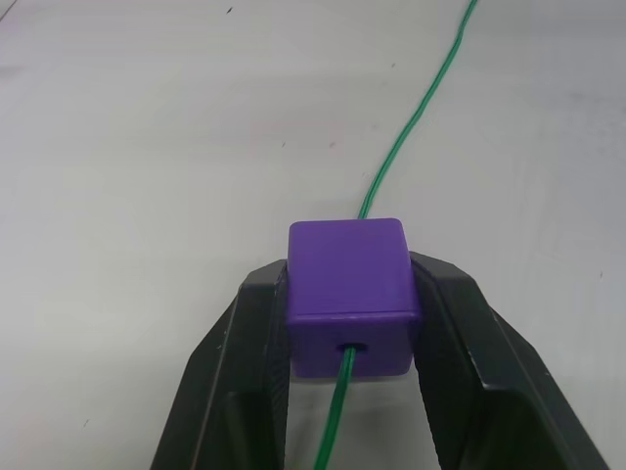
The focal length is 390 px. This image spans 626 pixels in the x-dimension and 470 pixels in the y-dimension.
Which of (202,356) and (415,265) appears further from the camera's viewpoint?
(415,265)

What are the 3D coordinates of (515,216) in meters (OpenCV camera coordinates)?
(0.066, -0.006, 0.124)

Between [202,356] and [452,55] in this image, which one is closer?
[202,356]

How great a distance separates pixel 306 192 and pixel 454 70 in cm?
8.8

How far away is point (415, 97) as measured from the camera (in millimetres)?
156

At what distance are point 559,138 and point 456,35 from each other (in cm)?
6.9

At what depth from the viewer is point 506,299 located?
0.11 meters

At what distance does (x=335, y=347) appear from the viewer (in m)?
0.09

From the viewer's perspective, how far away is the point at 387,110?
154mm

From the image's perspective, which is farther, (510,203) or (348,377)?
(510,203)

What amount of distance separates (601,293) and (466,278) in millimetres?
60

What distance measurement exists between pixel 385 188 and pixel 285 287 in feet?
0.21

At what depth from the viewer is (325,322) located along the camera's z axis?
0.08 m

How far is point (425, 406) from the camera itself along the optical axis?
0.08 metres

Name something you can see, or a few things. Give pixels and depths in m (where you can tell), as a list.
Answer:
- purple block (351,294): 0.082 m
- green lace (340,394)

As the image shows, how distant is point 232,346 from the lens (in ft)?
0.21

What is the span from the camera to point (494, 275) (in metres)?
0.12

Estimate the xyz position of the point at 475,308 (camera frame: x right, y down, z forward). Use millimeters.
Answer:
(29, 13, 68)
